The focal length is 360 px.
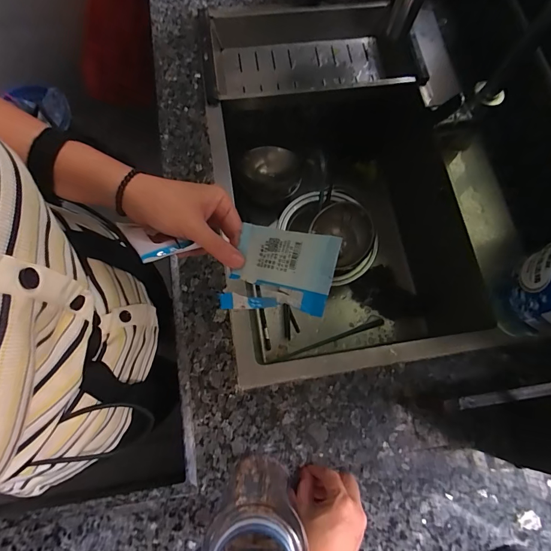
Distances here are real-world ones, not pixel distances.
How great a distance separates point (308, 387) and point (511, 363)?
0.282 metres

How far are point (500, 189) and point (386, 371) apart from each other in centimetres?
33.9

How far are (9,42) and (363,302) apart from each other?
1.362 m

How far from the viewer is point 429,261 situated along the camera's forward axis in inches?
27.12

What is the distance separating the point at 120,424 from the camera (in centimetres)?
40.0

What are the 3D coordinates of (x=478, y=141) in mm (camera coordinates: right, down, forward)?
(308, -204, 543)

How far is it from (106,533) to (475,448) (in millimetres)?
463

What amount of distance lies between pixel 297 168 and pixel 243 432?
0.518 metres

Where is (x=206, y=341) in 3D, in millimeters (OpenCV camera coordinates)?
(-94, 90, 487)

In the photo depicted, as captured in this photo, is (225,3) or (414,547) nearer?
(414,547)

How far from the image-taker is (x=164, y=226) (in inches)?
12.44

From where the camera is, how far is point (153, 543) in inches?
16.51

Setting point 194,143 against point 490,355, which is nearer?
point 490,355

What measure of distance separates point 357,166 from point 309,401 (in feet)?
1.805

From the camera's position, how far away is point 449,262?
66.1 centimetres

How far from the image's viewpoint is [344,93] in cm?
62.6

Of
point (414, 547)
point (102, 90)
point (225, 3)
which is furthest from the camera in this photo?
point (102, 90)

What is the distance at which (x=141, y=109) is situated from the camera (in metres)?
1.308

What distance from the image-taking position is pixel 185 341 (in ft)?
1.588

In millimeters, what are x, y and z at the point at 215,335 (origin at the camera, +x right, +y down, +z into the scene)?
(-83, 82, 491)

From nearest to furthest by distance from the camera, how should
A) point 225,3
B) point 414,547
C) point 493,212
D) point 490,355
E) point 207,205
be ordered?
point 207,205 → point 414,547 → point 490,355 → point 493,212 → point 225,3

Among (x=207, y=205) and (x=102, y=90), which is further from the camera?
(x=102, y=90)

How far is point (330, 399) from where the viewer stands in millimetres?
470
